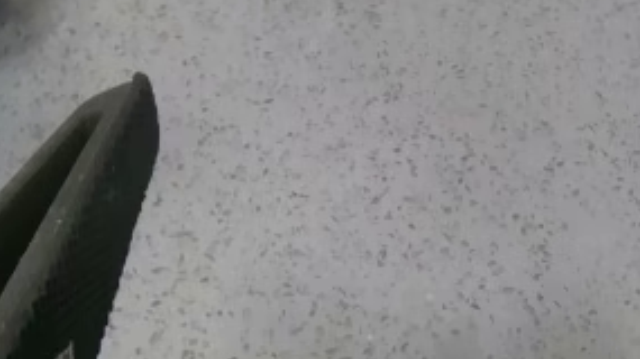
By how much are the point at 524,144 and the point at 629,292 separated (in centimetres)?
8.3

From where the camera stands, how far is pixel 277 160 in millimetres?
325

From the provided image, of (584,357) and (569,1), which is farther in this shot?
(569,1)

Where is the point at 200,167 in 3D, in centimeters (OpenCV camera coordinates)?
(-5.2, -0.6, 32.4)

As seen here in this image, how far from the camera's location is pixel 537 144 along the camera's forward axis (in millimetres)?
329

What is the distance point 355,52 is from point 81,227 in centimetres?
29.3

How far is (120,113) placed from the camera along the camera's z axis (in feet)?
0.360

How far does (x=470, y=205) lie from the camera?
1.009 feet

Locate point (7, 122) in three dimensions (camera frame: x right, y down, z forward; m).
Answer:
(-0.143, -0.027, 0.342)

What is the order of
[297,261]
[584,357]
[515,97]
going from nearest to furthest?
[584,357]
[297,261]
[515,97]

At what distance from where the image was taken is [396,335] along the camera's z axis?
270 mm

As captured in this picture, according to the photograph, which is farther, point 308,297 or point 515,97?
point 515,97

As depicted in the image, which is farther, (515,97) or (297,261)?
(515,97)

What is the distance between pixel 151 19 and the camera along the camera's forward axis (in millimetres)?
392

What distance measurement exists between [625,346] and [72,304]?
0.230m

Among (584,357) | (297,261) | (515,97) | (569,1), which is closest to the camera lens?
(584,357)

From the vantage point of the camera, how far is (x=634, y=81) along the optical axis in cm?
35.7

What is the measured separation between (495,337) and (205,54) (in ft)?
0.662

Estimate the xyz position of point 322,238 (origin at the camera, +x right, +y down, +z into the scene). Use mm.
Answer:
(1, 24, 298)

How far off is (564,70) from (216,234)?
193mm

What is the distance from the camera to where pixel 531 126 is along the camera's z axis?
0.337m

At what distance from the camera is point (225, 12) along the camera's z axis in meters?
0.394

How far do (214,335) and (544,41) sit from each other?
0.752 ft
